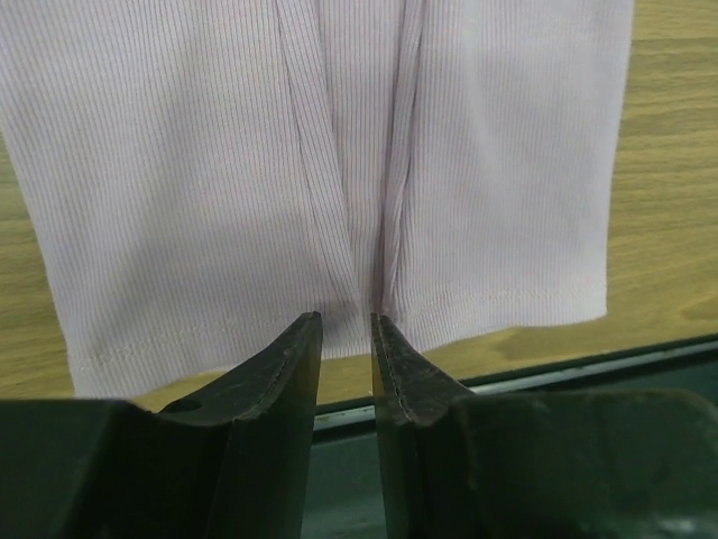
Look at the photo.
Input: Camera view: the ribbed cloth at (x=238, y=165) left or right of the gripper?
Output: left
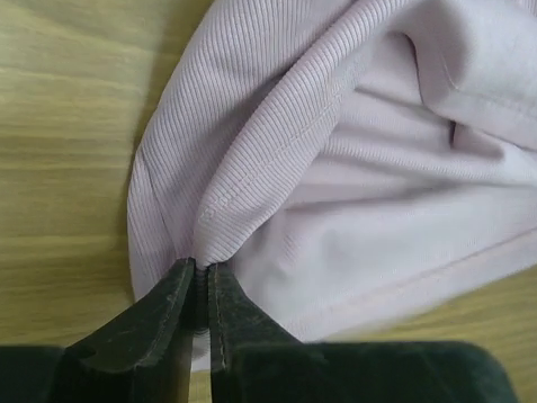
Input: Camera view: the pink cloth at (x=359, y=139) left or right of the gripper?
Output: right
